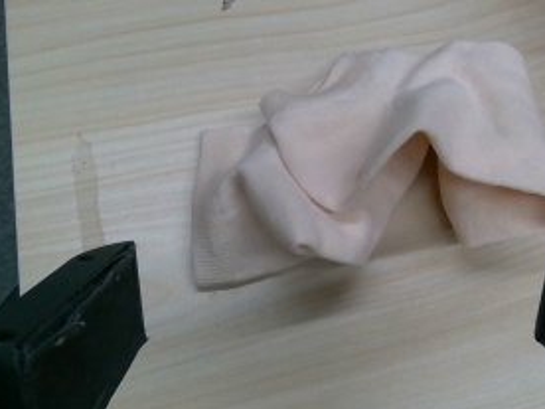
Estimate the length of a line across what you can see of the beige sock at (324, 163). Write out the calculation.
Actual size ≈ 14.7 cm
Edge pixels: (197, 185), (542, 128)
Size in pixels = sqrt((542 - 197)^2 + (185 - 128)^2) = 350 px
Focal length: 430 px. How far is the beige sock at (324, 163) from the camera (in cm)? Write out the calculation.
Distance = focal length * actual size / size in pixels = 430 * 14.7 / 350 = 18.1 cm
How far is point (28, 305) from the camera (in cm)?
6.7
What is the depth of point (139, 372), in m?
0.166
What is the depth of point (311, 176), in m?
0.174
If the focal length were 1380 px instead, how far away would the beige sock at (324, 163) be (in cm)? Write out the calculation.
Distance = focal length * actual size / size in pixels = 1380 * 14.7 / 350 = 58.0 cm
